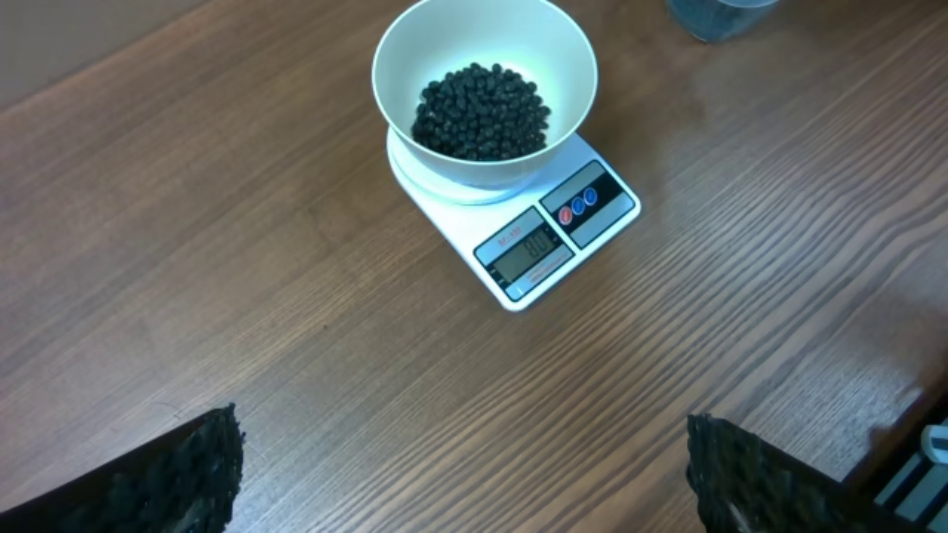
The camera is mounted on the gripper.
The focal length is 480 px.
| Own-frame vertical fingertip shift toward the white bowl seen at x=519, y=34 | up |
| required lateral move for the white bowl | right |
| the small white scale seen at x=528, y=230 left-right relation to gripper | right |
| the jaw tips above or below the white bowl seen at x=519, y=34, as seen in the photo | below |
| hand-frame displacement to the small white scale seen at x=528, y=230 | right by 4.4 cm / down by 7.5 cm / forward by 30.0 cm |
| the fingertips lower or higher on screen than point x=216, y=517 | higher |
